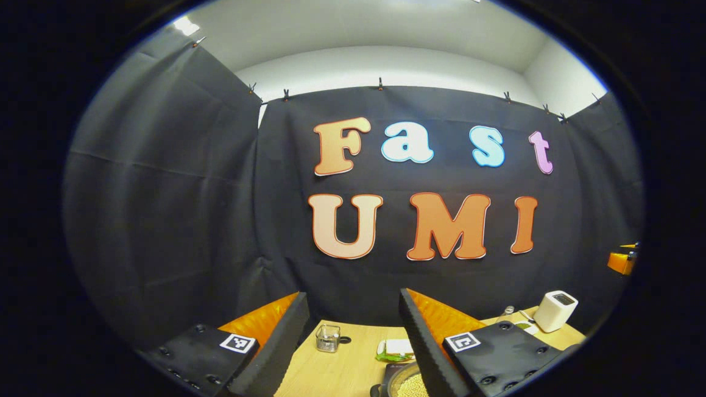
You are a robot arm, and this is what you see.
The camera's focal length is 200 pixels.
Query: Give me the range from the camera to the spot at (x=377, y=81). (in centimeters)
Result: 104.6 centimeters
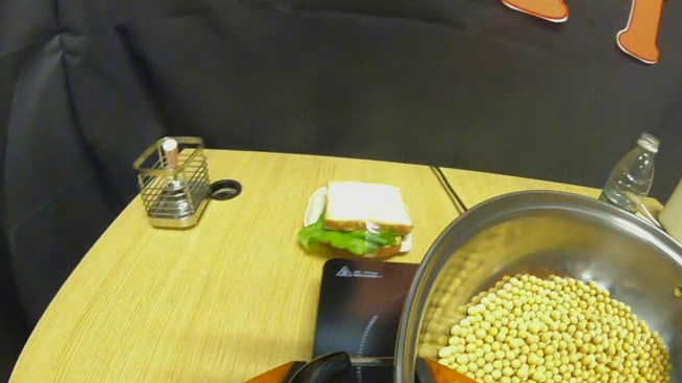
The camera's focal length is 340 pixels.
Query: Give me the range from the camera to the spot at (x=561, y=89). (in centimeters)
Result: 53.0 centimeters
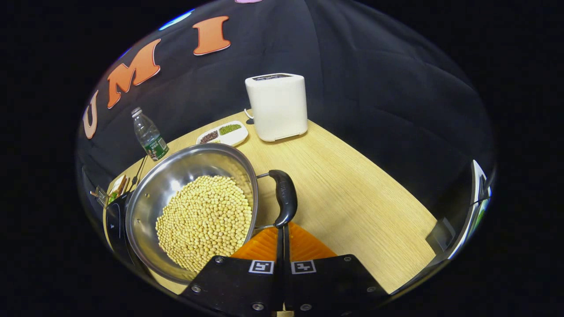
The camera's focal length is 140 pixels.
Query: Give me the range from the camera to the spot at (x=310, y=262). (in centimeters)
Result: 6.3 centimeters
